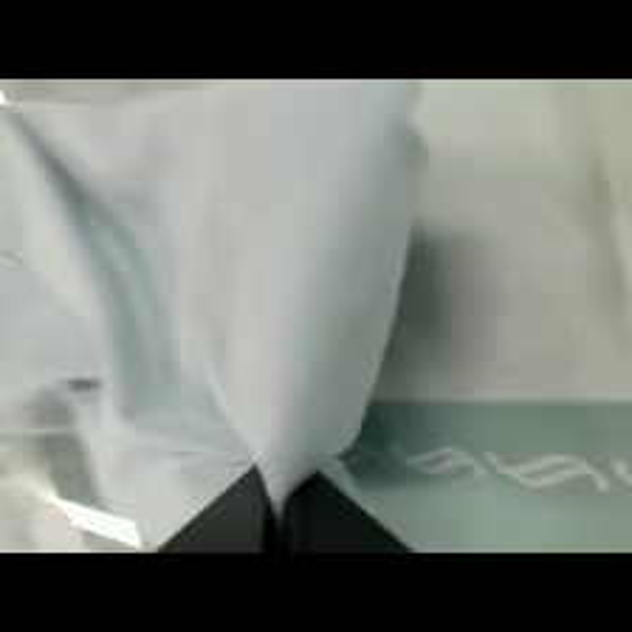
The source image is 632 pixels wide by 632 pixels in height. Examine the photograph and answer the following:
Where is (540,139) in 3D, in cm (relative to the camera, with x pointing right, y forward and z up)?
(6.1, 14.9, 4.9)

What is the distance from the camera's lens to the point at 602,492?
0.551ft

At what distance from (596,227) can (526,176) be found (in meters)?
0.02

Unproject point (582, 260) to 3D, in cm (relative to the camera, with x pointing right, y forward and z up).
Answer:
(7.2, 15.2, 2.2)

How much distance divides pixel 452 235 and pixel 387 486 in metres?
0.09

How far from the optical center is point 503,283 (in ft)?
0.54

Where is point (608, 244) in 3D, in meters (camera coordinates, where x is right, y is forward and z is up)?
(0.076, 0.147, 0.025)

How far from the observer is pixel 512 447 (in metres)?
0.18

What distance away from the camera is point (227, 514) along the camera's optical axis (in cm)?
15.0

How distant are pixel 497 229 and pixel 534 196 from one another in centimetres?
1.2

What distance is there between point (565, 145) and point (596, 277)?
3.1 centimetres

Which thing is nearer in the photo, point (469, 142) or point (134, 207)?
point (469, 142)

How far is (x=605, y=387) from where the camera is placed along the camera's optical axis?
159 mm

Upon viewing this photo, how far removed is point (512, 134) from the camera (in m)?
0.15

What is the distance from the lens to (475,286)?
0.558 ft

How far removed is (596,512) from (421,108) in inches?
4.47

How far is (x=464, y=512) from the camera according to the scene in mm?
194

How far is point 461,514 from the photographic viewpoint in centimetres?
19.5

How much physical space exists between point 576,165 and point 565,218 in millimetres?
12

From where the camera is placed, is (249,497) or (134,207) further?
(134,207)
